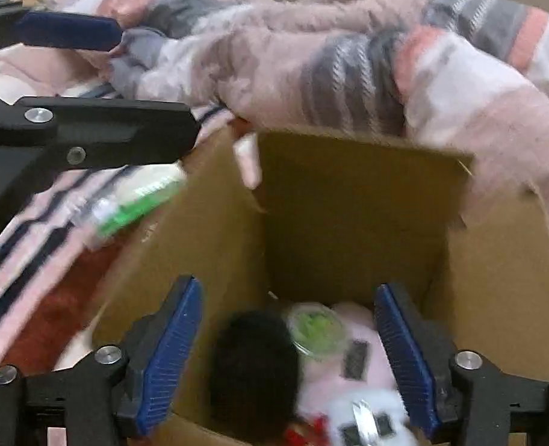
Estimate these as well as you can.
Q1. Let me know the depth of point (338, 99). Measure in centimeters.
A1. It's roughly 49.9 cm from the lens.

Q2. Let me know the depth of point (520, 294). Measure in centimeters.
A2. It's roughly 14.9 cm from the lens.

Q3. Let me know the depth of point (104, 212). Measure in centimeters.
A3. It's roughly 43.2 cm from the lens.

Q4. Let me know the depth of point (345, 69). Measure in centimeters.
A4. It's roughly 46.6 cm from the lens.

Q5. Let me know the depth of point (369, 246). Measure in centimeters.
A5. It's roughly 25.1 cm from the lens.

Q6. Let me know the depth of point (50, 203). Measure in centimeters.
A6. It's roughly 48.2 cm from the lens.

